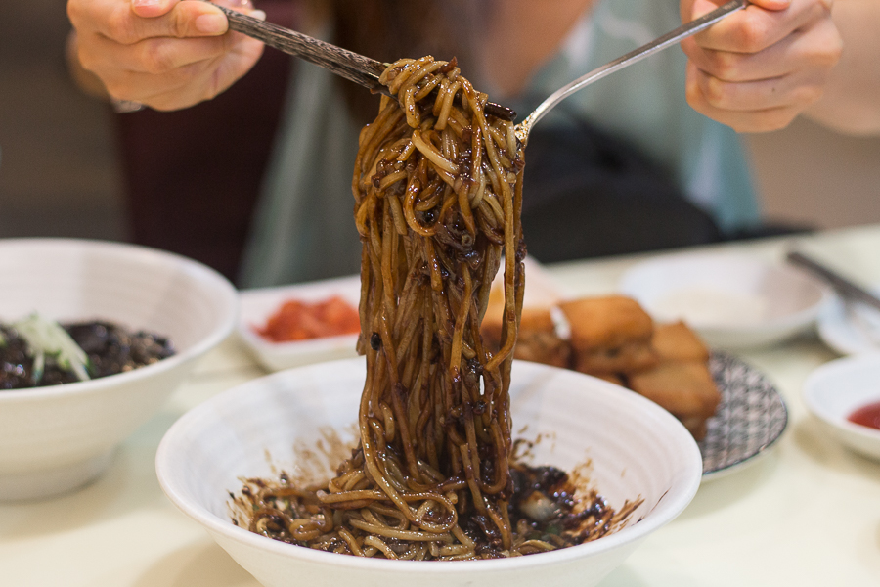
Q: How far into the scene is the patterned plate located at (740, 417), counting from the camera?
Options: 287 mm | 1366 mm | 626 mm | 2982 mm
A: 626 mm
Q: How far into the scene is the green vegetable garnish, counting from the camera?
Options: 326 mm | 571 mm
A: 571 mm
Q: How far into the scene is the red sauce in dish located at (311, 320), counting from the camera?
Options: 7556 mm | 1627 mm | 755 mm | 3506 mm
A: 755 mm
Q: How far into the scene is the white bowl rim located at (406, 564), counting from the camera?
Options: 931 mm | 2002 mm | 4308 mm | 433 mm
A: 433 mm
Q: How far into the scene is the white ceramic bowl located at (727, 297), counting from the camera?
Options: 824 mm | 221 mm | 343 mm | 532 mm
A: 824 mm
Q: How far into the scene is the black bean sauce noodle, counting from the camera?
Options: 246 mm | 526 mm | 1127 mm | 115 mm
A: 526 mm
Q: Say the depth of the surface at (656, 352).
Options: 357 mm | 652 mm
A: 652 mm
